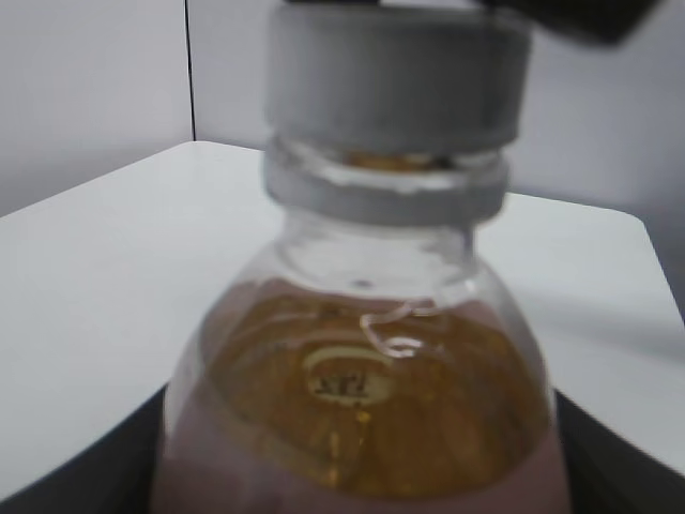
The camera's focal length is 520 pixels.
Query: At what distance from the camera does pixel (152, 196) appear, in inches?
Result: 20.2 in
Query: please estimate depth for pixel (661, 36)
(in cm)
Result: 48.7 cm
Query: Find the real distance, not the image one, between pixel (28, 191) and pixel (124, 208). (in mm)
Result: 122 mm
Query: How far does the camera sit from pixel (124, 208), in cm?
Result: 48.6 cm
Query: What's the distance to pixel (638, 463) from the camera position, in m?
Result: 0.075 m
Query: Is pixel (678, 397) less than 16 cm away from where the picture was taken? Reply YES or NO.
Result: NO
